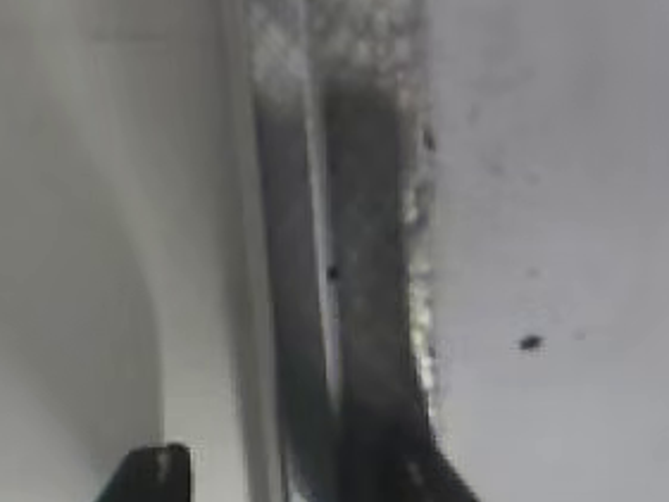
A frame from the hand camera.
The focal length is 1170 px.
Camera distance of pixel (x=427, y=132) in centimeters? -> 10.9 centimeters
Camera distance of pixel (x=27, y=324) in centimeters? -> 11.6 centimeters
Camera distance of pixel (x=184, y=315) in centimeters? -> 11.5 centimeters
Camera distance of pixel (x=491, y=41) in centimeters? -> 10.7 centimeters
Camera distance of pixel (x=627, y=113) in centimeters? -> 11.4 centimeters
